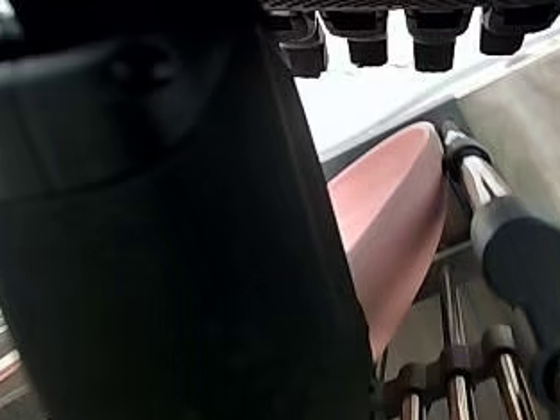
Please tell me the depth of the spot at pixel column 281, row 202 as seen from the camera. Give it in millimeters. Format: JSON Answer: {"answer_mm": 61}
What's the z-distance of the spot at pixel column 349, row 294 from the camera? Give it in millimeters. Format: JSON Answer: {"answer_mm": 72}
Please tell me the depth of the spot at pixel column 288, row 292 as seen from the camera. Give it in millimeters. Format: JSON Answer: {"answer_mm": 62}
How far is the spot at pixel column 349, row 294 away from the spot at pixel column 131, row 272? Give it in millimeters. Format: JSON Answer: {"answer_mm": 29}
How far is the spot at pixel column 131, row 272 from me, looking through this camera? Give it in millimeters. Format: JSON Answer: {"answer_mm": 55}
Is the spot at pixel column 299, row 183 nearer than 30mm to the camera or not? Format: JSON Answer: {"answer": false}
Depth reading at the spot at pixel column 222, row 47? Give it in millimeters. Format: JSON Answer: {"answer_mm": 58}
